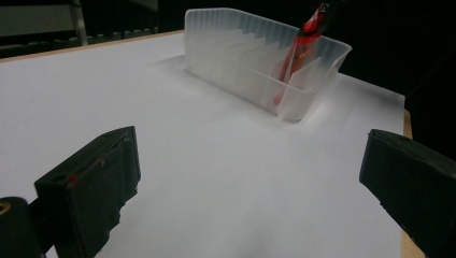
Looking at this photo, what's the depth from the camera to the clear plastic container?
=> Depth: 33.1 cm.
